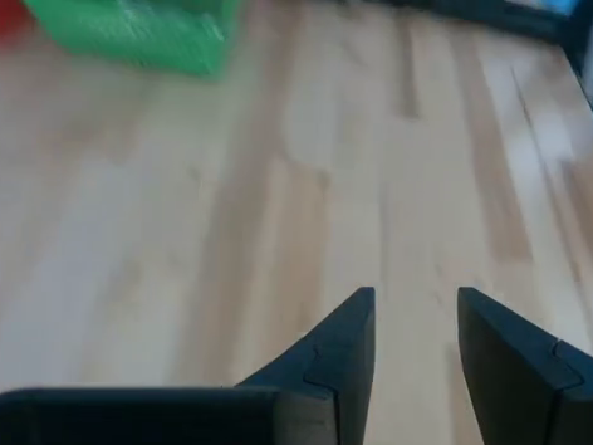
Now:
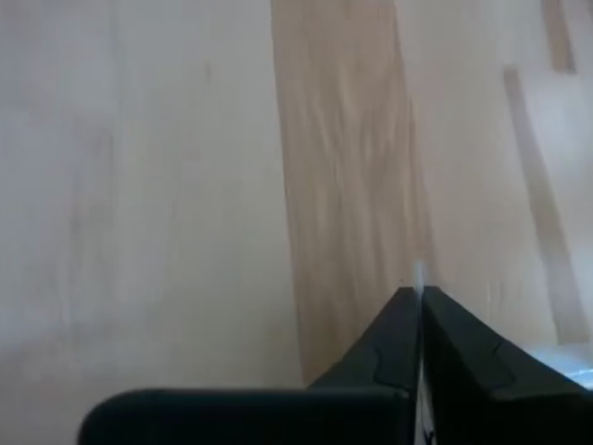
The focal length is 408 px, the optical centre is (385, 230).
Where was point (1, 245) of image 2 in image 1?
out of view
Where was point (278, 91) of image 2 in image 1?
[453, 417]
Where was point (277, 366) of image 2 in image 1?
out of view
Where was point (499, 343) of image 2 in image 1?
on the gripper
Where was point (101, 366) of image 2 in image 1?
out of view
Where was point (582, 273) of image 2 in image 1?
out of view
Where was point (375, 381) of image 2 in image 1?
on the gripper
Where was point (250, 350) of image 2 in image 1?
out of view
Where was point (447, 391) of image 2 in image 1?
on the gripper
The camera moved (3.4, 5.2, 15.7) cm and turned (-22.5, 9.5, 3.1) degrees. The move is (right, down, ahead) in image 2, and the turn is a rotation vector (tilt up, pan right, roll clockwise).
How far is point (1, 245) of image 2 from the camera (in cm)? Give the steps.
In image 1: out of view, so can't triangulate
Depth: about 9.2 cm
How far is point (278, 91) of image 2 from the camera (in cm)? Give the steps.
In image 1: (453, 417)
Lens distortion: small
With the camera's turn undone = (453, 417) rotated by (22.5, -9.5, -3.1) degrees = (386, 242)
Parallax in y = 242 - 91 = 151 px
Pixels from centre = 242 - 230 = 12 px
Depth = (focal length * move down - pixels from centre * move ahead) / parallax = (408 * 5.2 - 12 * 15.7) / 151 = (2121.6 - 188.4) / 151 = 1933.2 / 151 = 12.8 cm
